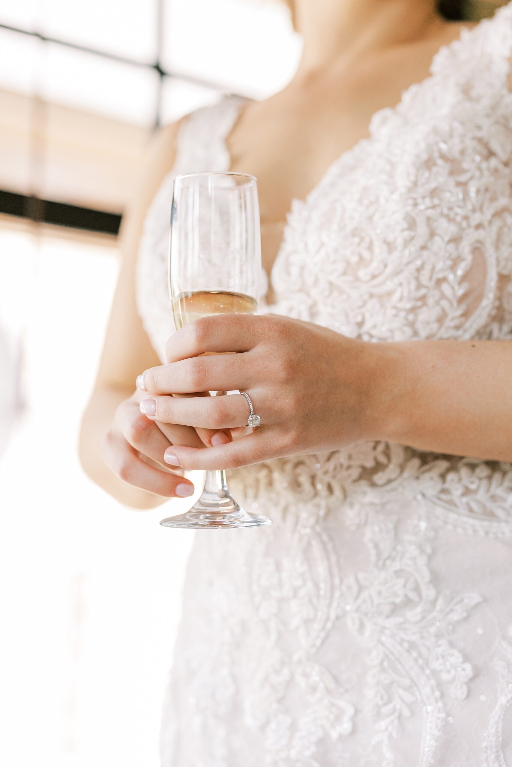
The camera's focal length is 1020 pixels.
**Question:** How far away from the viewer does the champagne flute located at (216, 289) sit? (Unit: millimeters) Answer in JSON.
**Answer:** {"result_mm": 557}

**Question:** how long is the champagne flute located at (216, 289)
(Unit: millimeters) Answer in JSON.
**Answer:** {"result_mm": 195}

